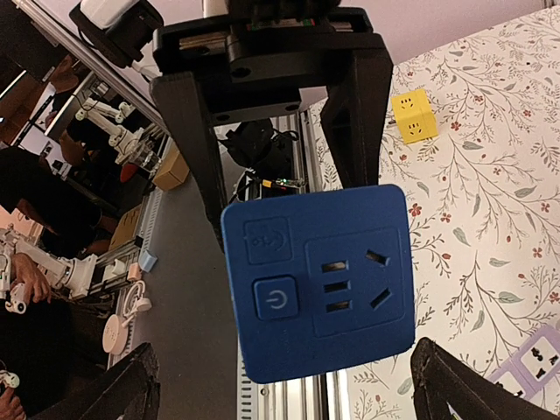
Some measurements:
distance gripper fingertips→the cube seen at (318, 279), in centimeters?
3.4
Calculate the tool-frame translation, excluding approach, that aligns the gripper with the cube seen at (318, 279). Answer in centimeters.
right by 1.0, up by 3.2
